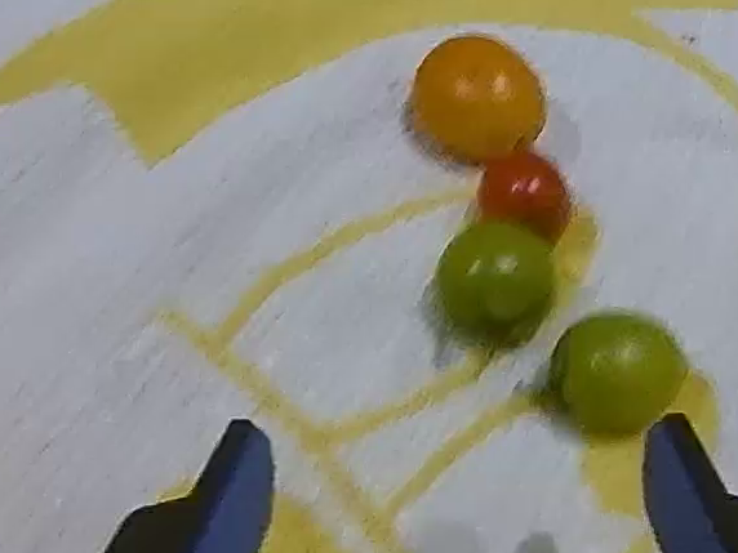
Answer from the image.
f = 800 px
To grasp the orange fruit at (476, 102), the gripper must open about 39 mm.
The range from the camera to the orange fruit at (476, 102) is 228 mm.
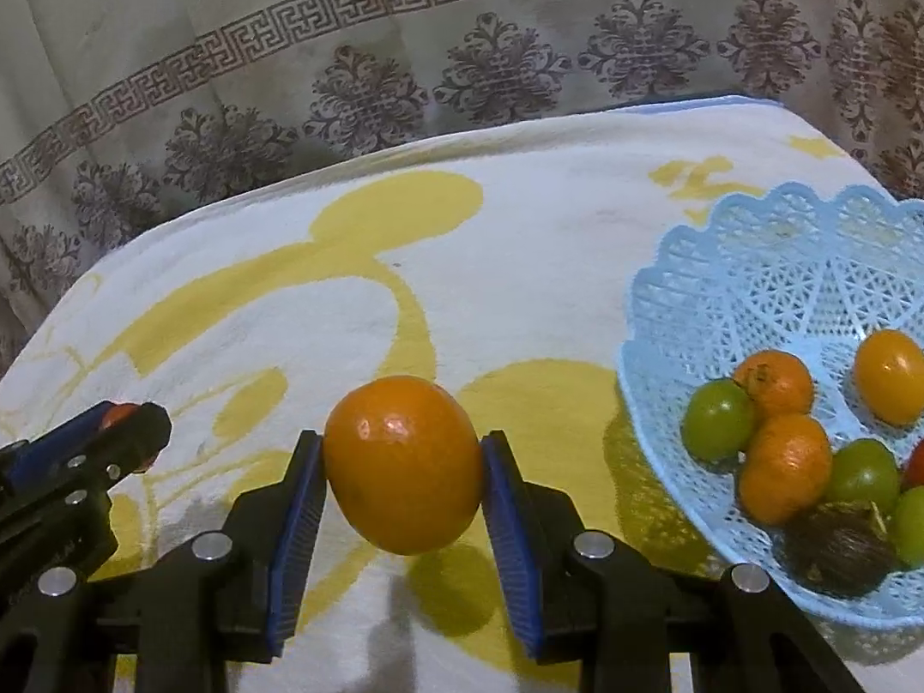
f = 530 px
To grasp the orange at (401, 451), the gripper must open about 34 mm.
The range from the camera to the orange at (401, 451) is 106 mm.
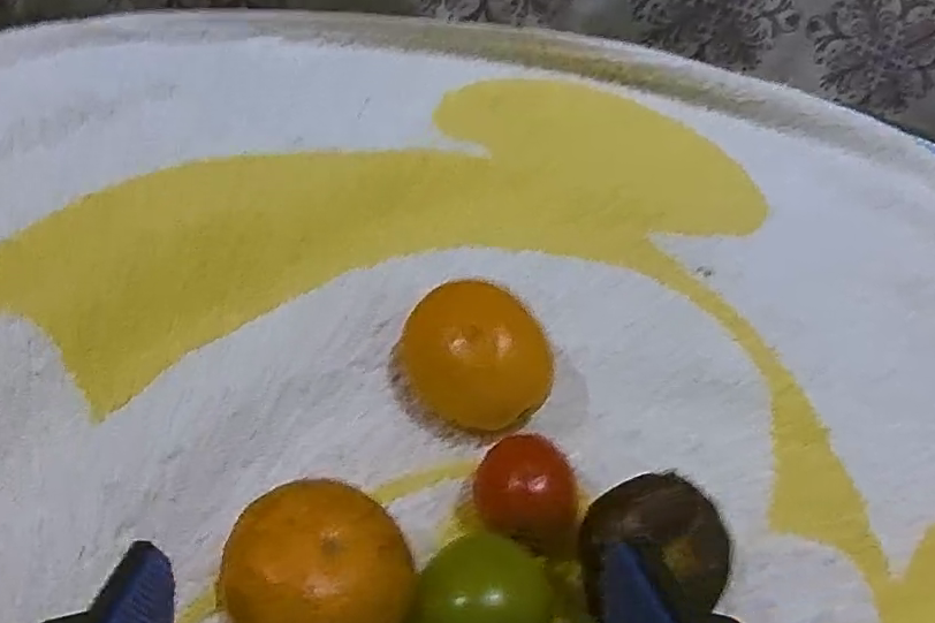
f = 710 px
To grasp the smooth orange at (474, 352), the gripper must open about 40 mm.
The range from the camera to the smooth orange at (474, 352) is 174 mm.
